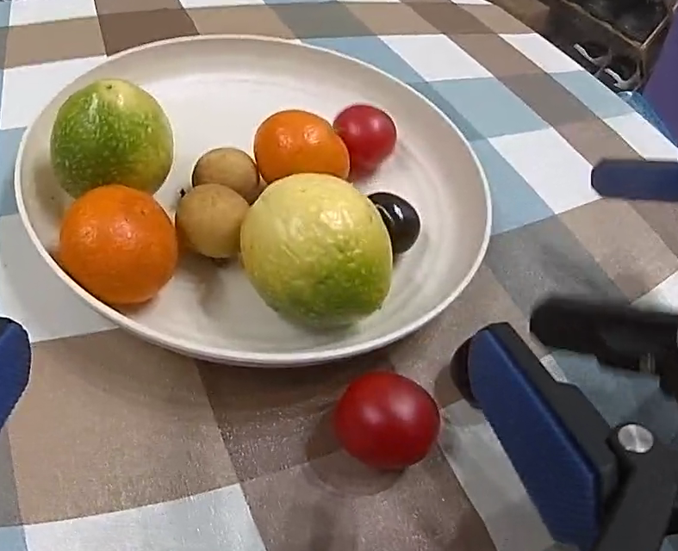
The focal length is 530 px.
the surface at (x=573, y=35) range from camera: 163.9cm
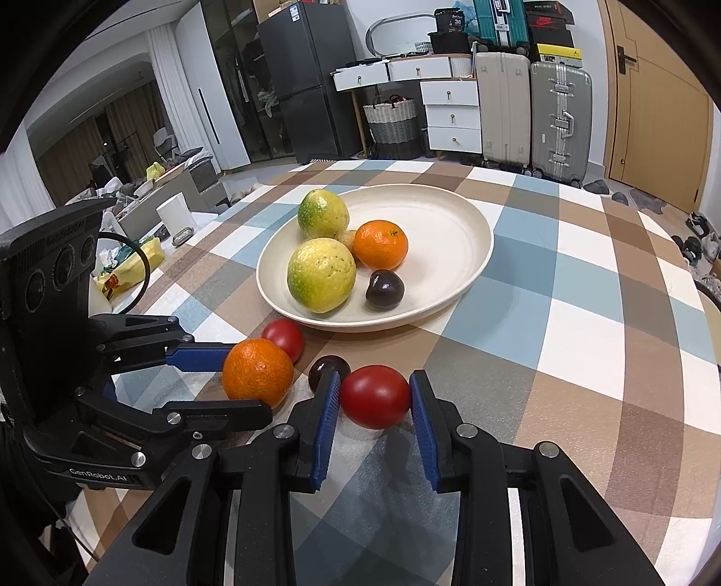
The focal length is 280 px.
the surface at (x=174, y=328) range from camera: 14.4cm
